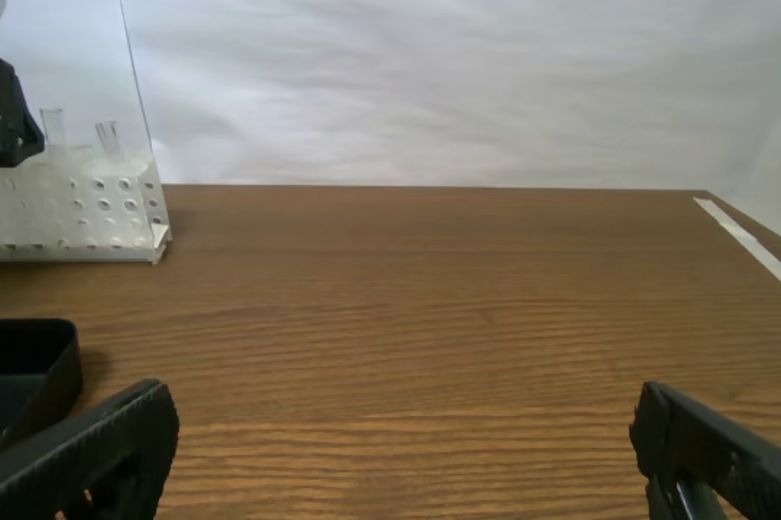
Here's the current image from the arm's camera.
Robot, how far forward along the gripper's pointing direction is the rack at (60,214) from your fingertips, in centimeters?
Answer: 27.6 cm
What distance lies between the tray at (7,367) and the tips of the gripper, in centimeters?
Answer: 33.9 cm
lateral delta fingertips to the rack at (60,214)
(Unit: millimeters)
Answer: 319 mm to the left
